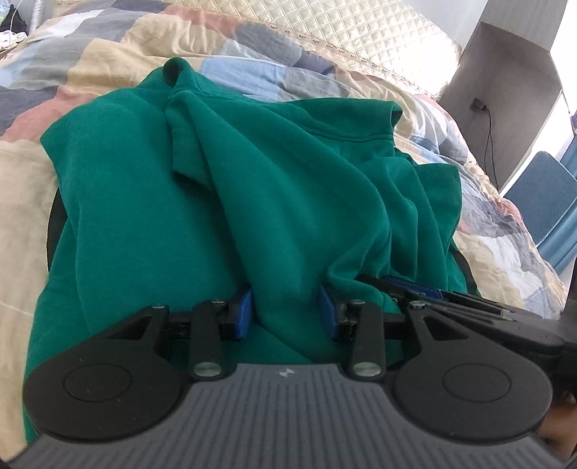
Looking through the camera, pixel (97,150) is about 0.14 meters away.
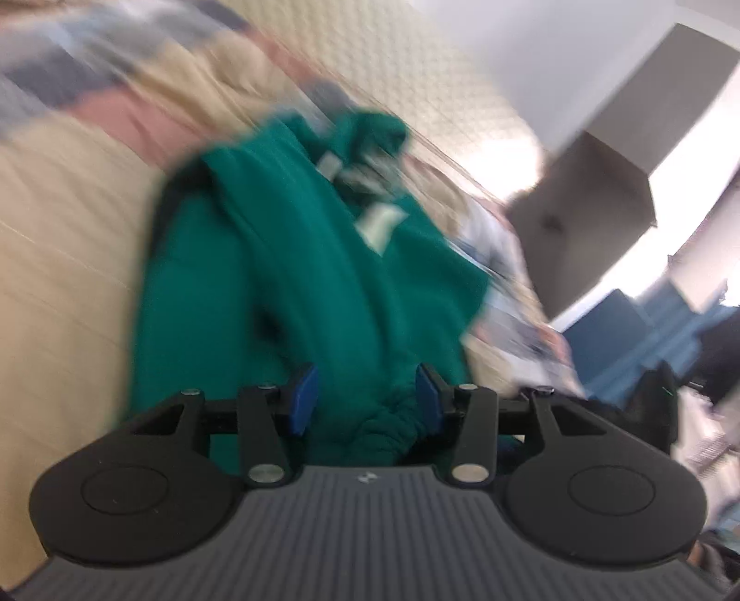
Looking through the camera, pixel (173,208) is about 0.28 meters away.
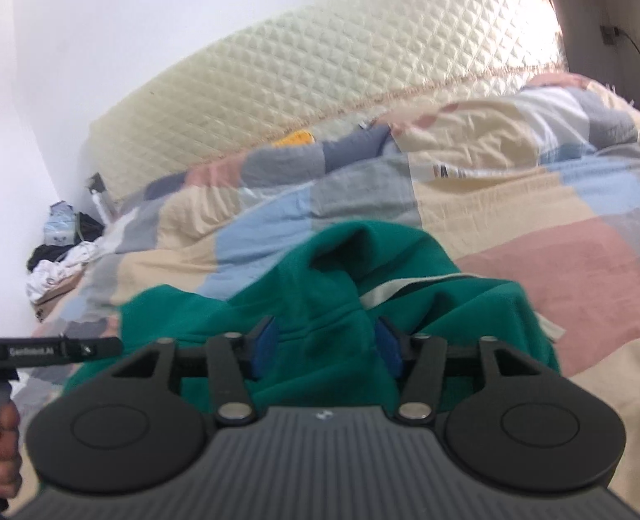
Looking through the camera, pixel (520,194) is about 0.37 meters away.
